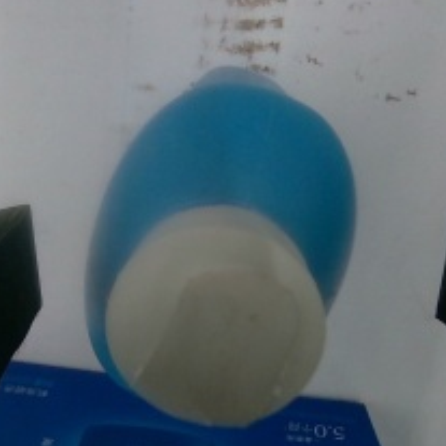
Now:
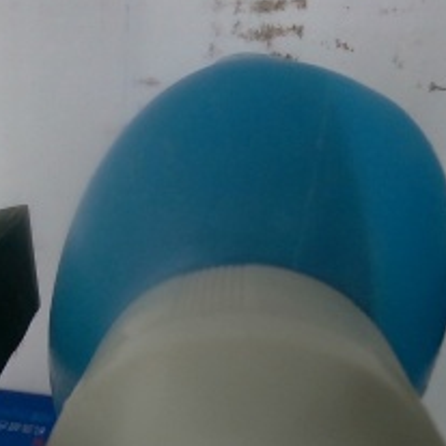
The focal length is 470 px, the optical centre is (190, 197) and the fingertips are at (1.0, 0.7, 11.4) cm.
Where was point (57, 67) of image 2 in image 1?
[65, 72]
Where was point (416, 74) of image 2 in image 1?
[375, 86]
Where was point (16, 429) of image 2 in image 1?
[21, 392]
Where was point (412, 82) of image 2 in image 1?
[371, 93]
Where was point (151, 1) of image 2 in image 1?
[149, 17]
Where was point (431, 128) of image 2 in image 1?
[387, 132]
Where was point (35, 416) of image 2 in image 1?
[38, 382]
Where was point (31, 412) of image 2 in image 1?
[35, 378]
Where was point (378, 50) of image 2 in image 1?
[342, 65]
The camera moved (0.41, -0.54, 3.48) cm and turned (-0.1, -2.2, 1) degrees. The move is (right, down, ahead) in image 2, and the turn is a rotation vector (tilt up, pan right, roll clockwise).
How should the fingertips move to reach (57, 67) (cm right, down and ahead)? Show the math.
Same point in image 1: (65, 72)
Lens distortion: small
With the camera's turn undone = (65, 72) rotated by (0.1, 2.2, -1) degrees = (82, 74)
Shift in x = 82 - 57 = 25 px
Pixels from centre = 82 - 190 = -108 px
Depth = (focal length · move right - pixels from centre · move ahead) / shift = (470 · 0.41 - (-108) · 3.48) / 25 = (192.7 - (-375.84)) / 25 = 568.54 / 25 = 22.7 cm
Right of the camera = (x - centre x) · depth / focal length = (57 - 190) · 22.7 / 470 = -6.4 cm
Down from the camera = (y - centre y) · depth / focal length = (67 - 197) · 22.7 / 470 = -6.3 cm
Offset = (right, down, depth) - fingertips = (-6.4, -6.3, 22.7) - (1.0, 0.7, 11.4) = (-7.4, -7.0, 11.3) cm
Between the fingers? no
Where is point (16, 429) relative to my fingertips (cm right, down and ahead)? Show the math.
Same point in image 1: (21, 392)
Lens distortion: small
With the camera's turn undone = (21, 392) rotated by (0.1, 2.2, -1) degrees = (45, 391)
Shift in y = 391 - 429 = -38 px
Pixels from centre = 391 - 197 = 194 px
Depth = (focal length · move down - pixels from centre · move ahead) / shift = (470 · (-0.54) - 194 · 3.48) / (-38) = (-253.8 - 675.12) / (-38) = -928.92 / (-38) = 24.4 cm
Right of the camera ≈ -9.2 cm
Down from the camera ≈ 12.2 cm
Offset = (right, down, depth) - fingertips = (-9.2, 12.2, 24.4) - (1.0, 0.7, 11.4) = (-10.2, 11.5, 13.0) cm
Between the fingers? no
